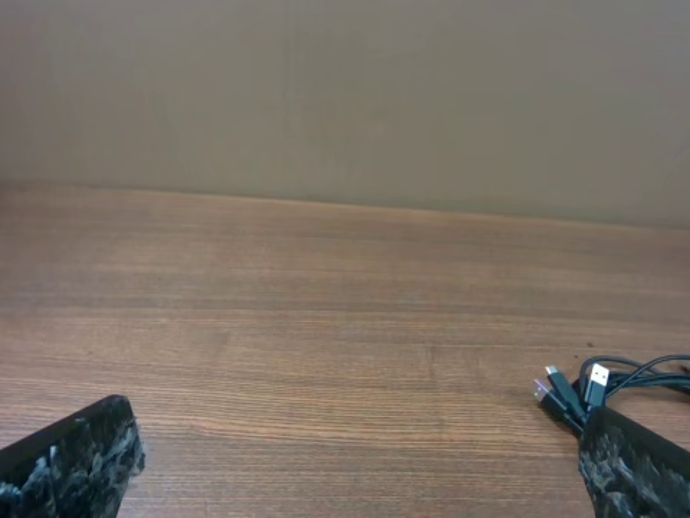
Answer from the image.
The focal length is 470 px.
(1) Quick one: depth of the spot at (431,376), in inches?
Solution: About 13.8 in.
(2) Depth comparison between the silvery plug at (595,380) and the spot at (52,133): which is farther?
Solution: The spot at (52,133) is the farther one.
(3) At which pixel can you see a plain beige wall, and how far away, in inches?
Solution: (338,101), 22.5 in
